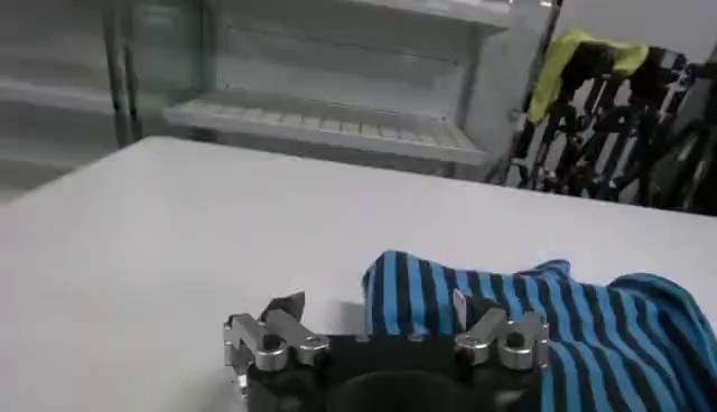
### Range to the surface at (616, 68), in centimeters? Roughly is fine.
It's 106 centimeters away.

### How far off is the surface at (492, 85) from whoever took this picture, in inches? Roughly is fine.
Roughly 43 inches from the viewpoint.

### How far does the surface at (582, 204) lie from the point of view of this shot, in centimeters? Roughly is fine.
About 59 centimeters from the camera.

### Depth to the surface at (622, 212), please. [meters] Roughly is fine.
I'd estimate 0.59 meters.

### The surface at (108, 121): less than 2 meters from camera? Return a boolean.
True

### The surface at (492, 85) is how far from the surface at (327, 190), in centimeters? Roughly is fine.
Roughly 81 centimeters in a straight line.

